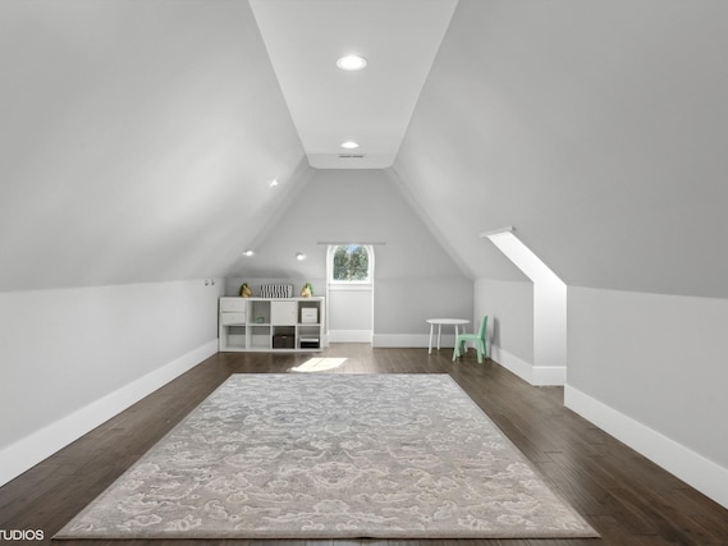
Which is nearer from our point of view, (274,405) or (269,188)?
(274,405)

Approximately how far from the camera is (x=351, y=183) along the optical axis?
306 inches

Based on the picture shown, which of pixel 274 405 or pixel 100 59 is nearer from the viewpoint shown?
pixel 100 59

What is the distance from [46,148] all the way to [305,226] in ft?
19.4

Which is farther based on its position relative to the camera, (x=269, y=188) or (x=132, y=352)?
(x=269, y=188)

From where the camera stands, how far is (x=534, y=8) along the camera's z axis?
2255mm

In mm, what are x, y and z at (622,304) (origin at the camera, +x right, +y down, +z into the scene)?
(1918, 237, 3889)

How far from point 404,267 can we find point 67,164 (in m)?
6.25

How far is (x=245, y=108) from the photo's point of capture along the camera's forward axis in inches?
149

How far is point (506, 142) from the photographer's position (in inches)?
137

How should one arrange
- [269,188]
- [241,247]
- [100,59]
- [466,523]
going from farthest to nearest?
[241,247] → [269,188] → [466,523] → [100,59]

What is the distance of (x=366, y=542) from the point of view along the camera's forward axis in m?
2.31

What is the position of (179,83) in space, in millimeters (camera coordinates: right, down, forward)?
(-997, -1024, 2753)

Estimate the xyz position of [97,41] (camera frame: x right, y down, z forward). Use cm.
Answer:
(-104, -91, 198)

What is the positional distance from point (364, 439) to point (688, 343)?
216cm

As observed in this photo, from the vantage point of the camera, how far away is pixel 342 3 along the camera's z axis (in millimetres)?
2787

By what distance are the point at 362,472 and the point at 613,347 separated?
7.29ft

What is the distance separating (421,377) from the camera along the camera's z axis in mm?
5957

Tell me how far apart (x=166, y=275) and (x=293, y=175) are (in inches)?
86.0

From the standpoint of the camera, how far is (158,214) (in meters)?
4.00

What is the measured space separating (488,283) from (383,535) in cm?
560

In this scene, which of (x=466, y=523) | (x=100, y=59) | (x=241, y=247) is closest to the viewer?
(x=100, y=59)

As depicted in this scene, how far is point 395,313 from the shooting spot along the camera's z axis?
8403mm
